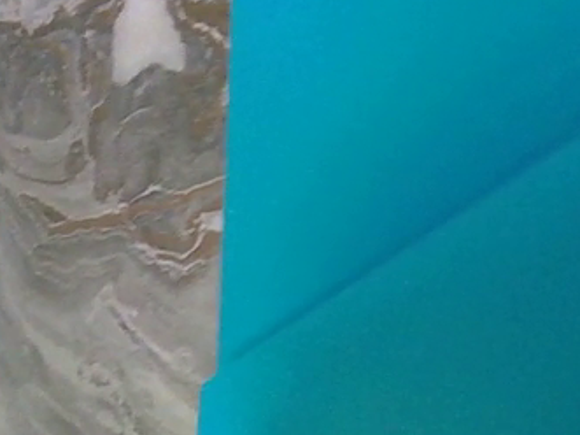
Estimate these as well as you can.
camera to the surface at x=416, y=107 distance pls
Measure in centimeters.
approximately 7.9cm
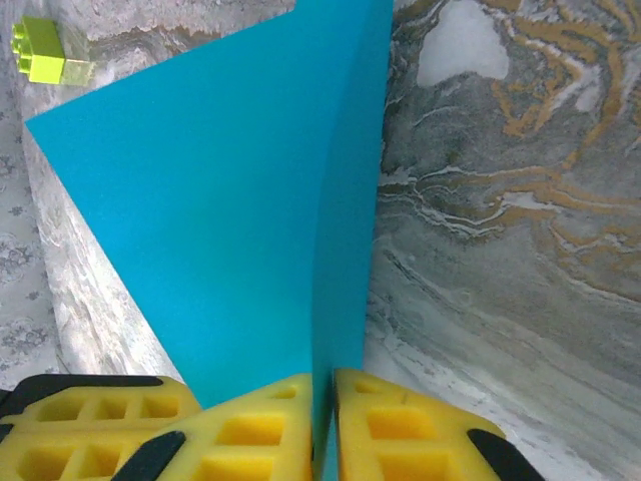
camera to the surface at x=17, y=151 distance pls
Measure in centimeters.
approximately 48.3cm
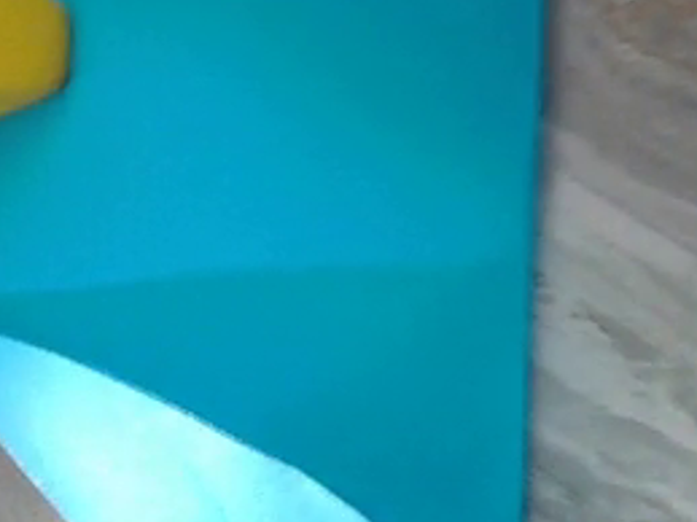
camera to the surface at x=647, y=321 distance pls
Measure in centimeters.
approximately 14.7cm
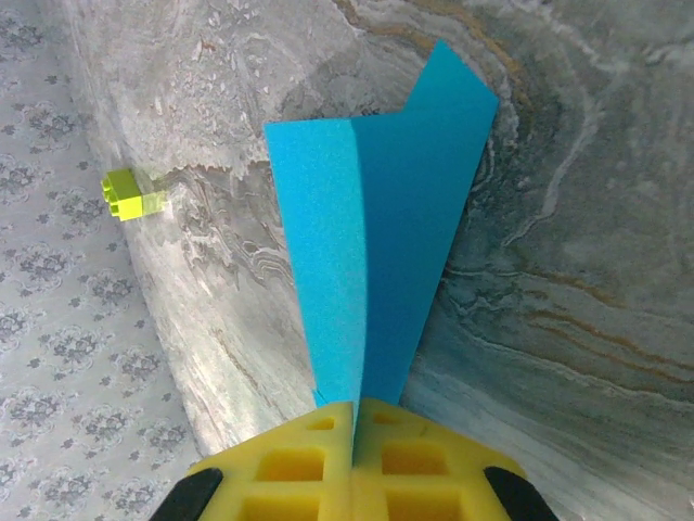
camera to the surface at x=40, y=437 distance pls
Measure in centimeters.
approximately 53.8cm
